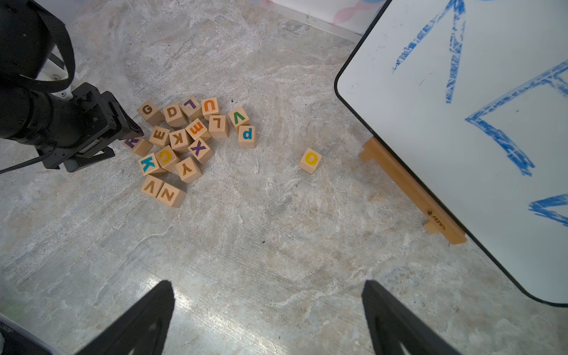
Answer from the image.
Which way do you shift the gripper sideways to narrow the gap between it and the white board located at 478,137? Format: JSON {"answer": "right"}
To get the white board located at 478,137 onto the light-wood letter block located at 170,195, is the required image direction down or up? Format: JSON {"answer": "down"}
Does the light-wood letter block located at 170,195 appear to the left or to the right of the wooden stand located at 440,223 in the frame? Format: JSON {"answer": "left"}
Toward which side of the picture must the wooden block located at 310,160 be pushed to come into line with the gripper? Format: JSON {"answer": "left"}
Would the fingertips end up short of the wooden block located at 310,160 if the gripper moved forward exactly 0.5 metres? Format: JSON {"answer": false}
